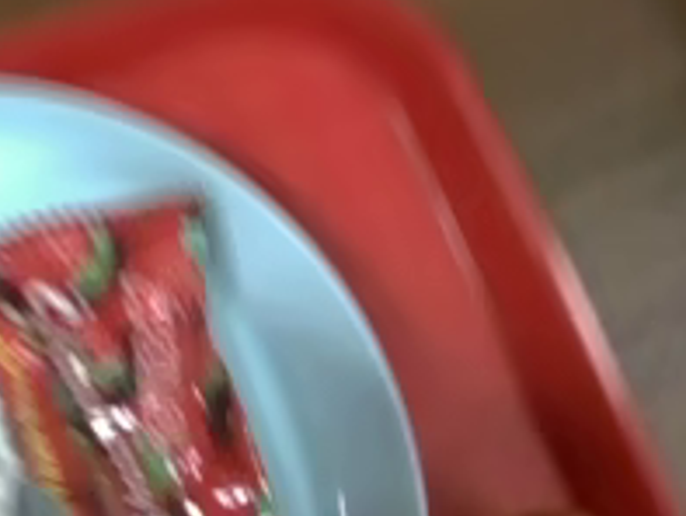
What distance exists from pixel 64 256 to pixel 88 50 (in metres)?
0.05

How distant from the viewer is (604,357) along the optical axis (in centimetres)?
26.4

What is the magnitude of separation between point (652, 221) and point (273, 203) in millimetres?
96

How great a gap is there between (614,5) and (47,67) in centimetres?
14.8

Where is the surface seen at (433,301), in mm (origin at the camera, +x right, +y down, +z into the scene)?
(20, 10, 270)

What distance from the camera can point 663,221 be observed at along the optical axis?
0.965ft

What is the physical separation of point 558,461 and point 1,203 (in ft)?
0.45

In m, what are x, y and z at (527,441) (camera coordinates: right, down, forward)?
(0.040, 0.041, 0.272)

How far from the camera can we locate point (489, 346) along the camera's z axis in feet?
0.90

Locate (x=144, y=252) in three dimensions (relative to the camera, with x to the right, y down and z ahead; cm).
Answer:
(-4.1, -0.1, 22.8)

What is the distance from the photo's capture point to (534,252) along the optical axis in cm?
26.4

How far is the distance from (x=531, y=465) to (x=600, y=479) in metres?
0.01

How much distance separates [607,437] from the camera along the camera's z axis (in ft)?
0.87

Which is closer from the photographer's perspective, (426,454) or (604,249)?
(426,454)

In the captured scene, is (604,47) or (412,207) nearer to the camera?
(412,207)

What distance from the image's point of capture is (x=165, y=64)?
0.26 meters

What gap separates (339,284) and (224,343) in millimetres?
30

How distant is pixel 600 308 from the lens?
284mm

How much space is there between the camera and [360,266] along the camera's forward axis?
267 mm

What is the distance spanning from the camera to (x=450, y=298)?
0.27 metres
